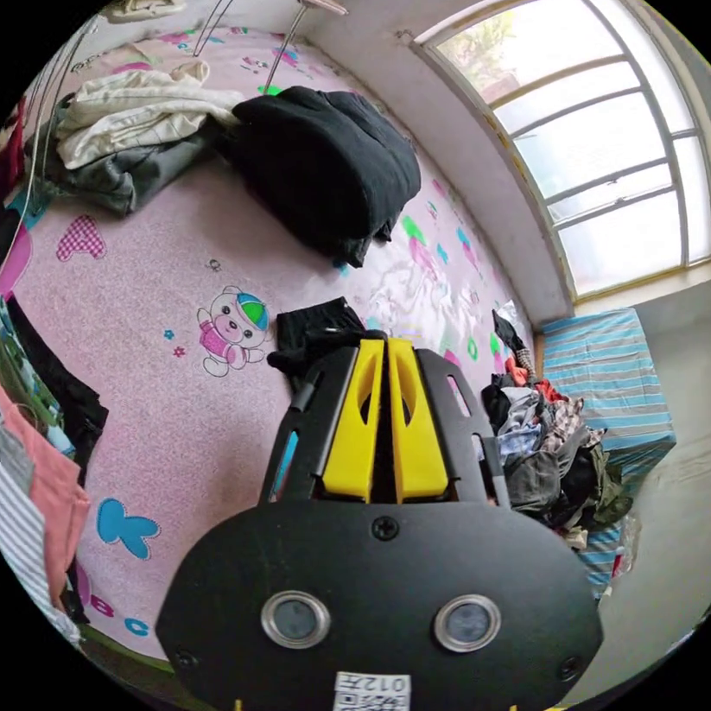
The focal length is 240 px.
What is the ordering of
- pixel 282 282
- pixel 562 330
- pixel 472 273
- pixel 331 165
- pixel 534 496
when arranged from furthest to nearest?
pixel 562 330 > pixel 472 273 > pixel 534 496 > pixel 282 282 > pixel 331 165

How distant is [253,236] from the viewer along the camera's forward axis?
48.6 cm

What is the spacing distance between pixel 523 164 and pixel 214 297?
7.719ft

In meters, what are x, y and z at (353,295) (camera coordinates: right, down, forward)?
(-0.006, -0.163, 0.647)

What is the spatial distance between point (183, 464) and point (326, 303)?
17.59 inches

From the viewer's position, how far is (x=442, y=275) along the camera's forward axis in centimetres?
103.2

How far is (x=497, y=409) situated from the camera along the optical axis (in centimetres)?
105.0

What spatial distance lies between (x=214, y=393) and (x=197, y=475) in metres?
0.14

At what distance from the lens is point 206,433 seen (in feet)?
1.19

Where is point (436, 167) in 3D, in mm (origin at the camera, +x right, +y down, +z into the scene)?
(619, -1491, 1504)

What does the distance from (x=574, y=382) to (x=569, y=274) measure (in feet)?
3.89

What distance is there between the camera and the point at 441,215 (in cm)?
123.4

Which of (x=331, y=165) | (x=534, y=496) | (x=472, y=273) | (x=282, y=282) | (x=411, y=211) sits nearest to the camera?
(x=331, y=165)

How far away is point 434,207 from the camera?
119.6 cm

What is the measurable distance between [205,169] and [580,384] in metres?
2.67

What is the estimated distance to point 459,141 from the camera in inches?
50.54

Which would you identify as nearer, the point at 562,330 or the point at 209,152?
the point at 209,152

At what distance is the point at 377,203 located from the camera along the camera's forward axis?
47.2 cm

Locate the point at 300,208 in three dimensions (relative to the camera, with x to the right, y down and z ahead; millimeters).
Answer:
(-132, -332, 490)

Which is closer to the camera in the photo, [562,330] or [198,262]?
[198,262]

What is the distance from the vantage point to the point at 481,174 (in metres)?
1.42

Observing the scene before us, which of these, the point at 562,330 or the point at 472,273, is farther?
the point at 562,330

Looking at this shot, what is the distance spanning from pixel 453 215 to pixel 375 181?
1.25 meters
